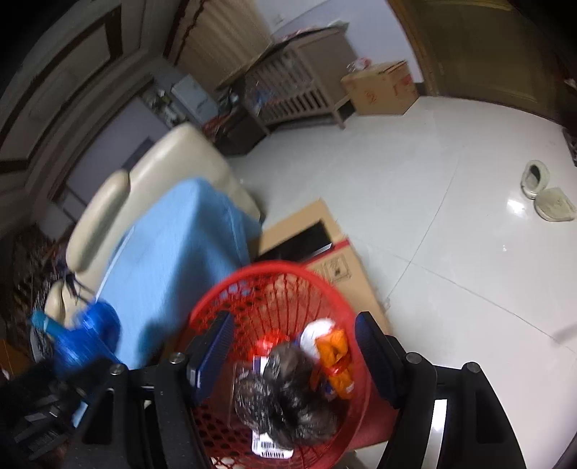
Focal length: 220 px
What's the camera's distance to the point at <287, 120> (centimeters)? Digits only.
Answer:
211.0
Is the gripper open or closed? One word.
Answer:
Open
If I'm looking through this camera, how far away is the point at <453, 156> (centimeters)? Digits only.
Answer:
83.0
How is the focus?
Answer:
Most of the scene is fairly clear, but the blue object at the left edge is blurry.
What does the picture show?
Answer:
A black gripper is held over a red basket containing crumpled wrappers and a dark plastic bag, in a room with a pale tiled floor, a bed and cardboard boxes.
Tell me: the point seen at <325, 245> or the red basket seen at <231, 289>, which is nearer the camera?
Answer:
red basket
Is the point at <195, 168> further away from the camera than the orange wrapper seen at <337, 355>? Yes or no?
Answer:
Yes
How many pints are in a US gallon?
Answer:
There are 8 pints in a US gallon.
